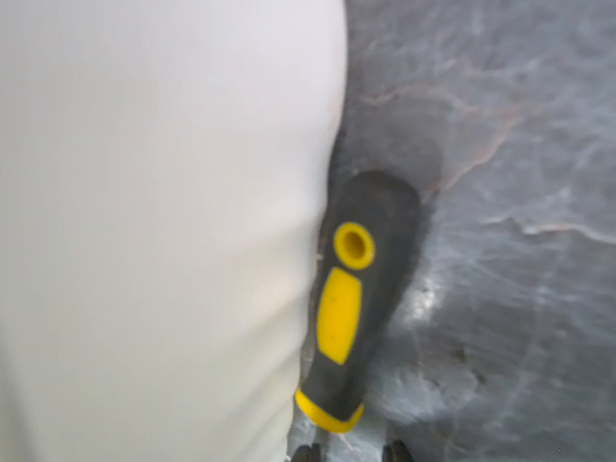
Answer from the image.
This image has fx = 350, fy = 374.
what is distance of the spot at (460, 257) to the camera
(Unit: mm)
66 millimetres.
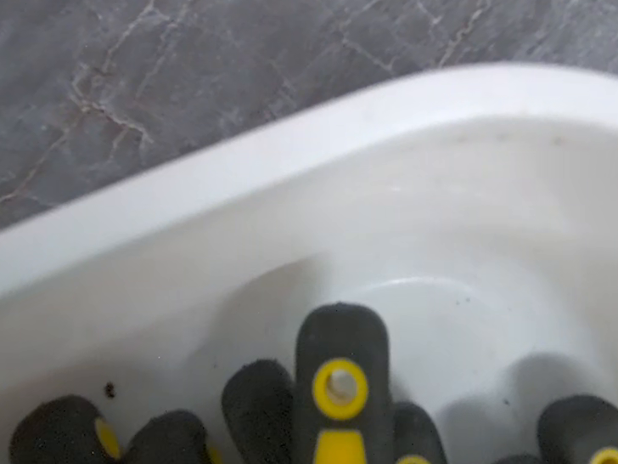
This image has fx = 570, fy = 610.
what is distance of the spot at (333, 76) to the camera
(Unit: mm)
128 millimetres.
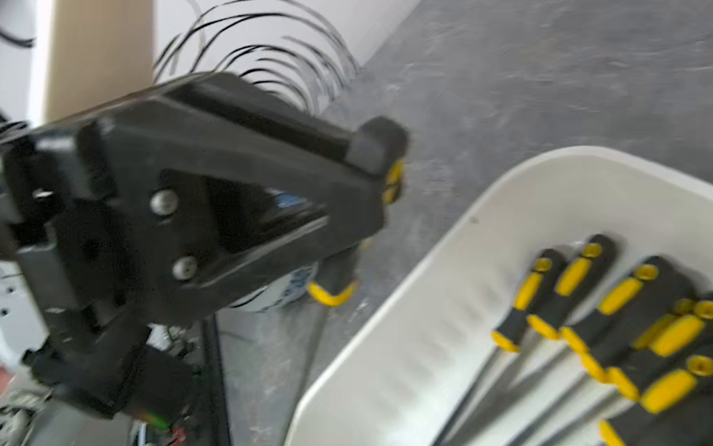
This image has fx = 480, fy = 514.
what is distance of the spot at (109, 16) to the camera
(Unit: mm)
145 millimetres.
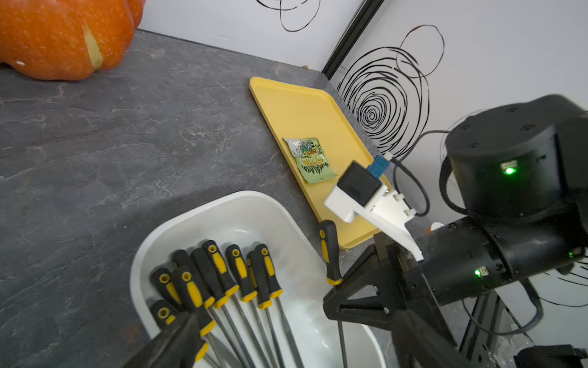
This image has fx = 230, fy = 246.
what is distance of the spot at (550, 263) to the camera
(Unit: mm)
164 millimetres.
